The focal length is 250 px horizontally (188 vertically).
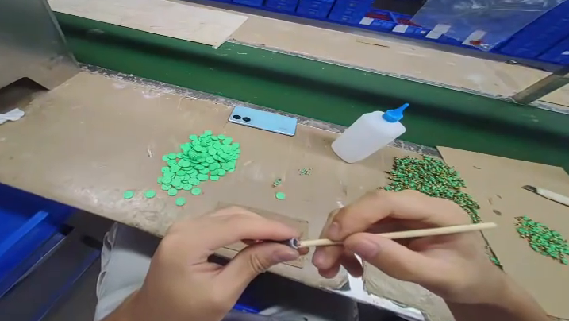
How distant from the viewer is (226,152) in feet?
1.698

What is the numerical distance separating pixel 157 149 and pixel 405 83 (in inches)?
33.71

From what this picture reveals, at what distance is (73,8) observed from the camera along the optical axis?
682 millimetres

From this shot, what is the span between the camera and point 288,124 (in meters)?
0.618

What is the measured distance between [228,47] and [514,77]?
1.155 meters

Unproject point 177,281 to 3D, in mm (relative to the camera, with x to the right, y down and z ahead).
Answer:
(-66, 96, 162)

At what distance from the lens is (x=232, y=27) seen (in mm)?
905

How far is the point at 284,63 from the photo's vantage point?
798 mm

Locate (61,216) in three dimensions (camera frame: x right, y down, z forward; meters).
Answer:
(-0.511, 0.180, 0.517)

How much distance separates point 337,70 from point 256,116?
437 mm

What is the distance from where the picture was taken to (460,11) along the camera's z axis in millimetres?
467

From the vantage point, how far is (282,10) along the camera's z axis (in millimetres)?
2810

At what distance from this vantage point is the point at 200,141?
0.516m

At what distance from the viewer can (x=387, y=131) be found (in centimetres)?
51.1

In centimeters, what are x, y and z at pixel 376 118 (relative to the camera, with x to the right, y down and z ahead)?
(16.5, -10.5, 49.7)
